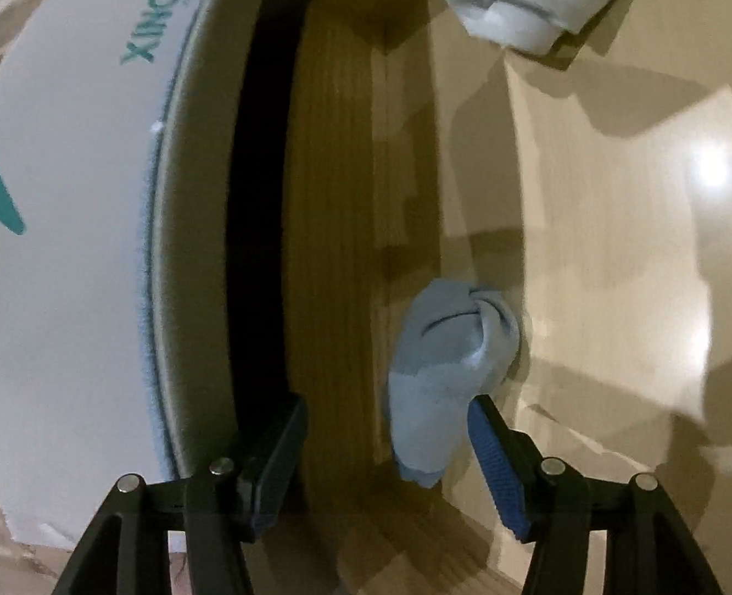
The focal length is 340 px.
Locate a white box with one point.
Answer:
(74, 269)

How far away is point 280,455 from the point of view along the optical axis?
3.31 inches

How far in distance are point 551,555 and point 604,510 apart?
0.084 ft

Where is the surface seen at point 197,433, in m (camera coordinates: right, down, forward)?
(-0.047, 0.037, 0.079)

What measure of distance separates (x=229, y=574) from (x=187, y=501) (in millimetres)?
22

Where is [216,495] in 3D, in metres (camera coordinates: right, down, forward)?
(-0.035, 0.044, 0.061)

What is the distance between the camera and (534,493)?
0.204 feet

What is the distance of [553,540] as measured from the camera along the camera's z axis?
1.76 inches

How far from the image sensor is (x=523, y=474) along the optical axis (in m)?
0.067

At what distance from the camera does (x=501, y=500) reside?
0.231 feet

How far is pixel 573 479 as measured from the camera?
0.200ft

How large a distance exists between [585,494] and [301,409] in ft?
0.289

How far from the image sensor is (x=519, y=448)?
7.8cm

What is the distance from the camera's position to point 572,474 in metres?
0.062

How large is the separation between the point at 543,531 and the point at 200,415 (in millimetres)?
89
